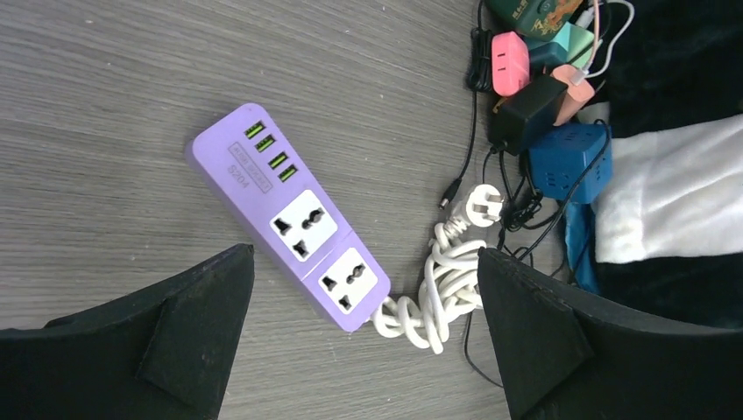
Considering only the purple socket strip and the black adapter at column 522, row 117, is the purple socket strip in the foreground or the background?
the foreground
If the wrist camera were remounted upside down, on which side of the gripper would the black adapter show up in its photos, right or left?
left
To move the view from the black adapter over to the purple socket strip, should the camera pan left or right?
left
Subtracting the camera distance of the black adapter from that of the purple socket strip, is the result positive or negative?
negative
